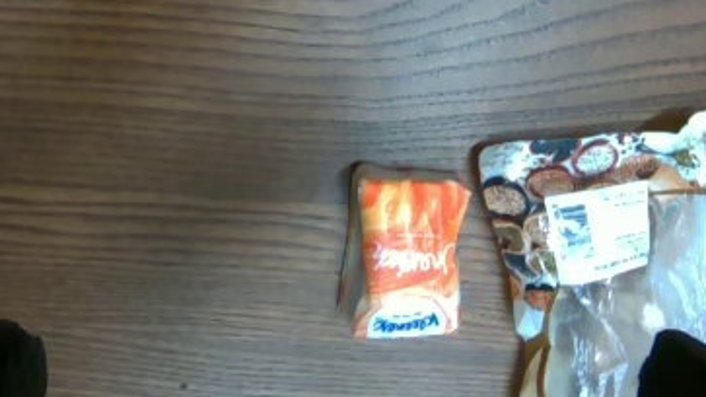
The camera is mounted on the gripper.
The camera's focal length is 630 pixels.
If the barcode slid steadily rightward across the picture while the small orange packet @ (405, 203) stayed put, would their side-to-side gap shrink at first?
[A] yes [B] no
[B] no
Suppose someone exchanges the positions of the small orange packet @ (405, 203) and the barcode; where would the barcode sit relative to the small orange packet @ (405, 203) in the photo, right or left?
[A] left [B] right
[A] left
